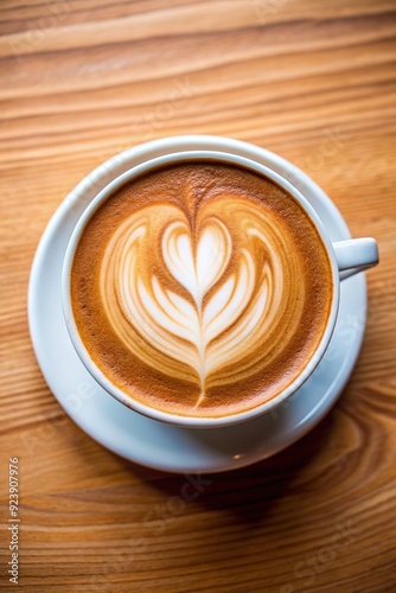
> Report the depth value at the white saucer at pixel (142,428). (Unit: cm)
37.7 cm.
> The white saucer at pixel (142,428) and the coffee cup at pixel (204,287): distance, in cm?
6.8 cm.
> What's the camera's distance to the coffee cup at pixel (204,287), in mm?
355 mm.
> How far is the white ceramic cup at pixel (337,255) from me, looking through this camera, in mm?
360 mm.
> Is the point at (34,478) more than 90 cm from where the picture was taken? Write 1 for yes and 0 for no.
0
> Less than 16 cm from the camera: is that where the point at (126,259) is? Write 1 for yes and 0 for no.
0
